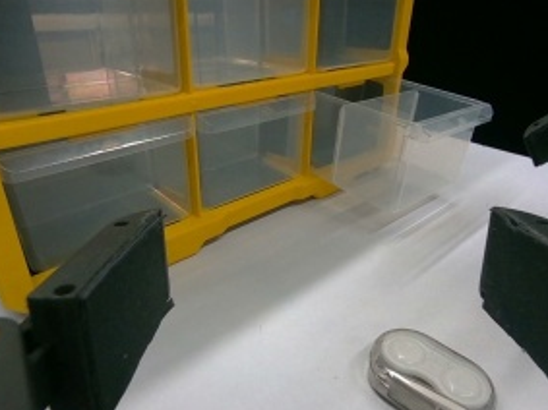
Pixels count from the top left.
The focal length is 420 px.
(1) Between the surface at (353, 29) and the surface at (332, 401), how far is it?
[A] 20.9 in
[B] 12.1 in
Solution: [B]
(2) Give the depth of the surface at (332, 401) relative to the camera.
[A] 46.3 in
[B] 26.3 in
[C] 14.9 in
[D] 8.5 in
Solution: [D]
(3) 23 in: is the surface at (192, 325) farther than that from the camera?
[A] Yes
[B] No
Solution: [B]
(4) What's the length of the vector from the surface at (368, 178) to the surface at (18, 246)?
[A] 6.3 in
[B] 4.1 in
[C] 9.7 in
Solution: [C]
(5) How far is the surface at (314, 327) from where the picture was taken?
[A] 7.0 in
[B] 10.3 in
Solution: [B]
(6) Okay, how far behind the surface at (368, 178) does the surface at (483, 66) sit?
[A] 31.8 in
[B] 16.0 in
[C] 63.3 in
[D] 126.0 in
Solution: [B]
